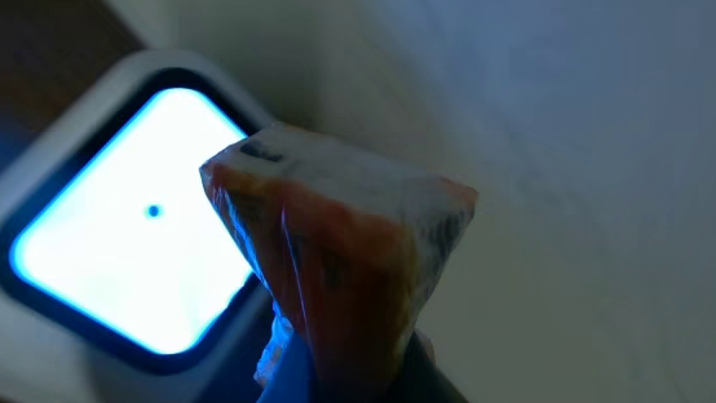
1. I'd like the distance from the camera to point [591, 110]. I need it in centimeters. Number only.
15.6
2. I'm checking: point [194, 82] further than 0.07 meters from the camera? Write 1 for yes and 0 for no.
1
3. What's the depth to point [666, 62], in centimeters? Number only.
13.8
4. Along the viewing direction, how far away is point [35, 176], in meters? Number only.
0.109
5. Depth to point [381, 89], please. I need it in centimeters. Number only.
18.3
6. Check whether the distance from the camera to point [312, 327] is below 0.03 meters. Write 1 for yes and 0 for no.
0
